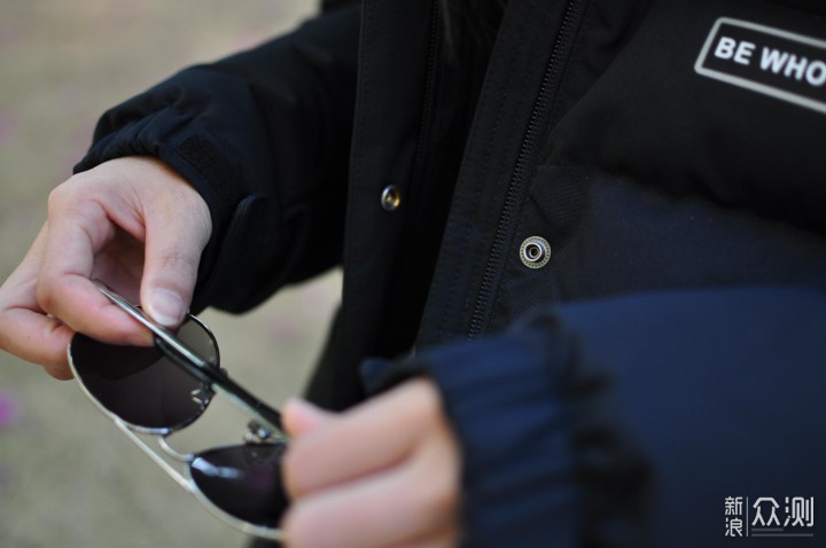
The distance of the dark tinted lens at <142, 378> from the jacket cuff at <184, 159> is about 4in.
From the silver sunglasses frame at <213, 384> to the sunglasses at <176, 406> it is 1in.
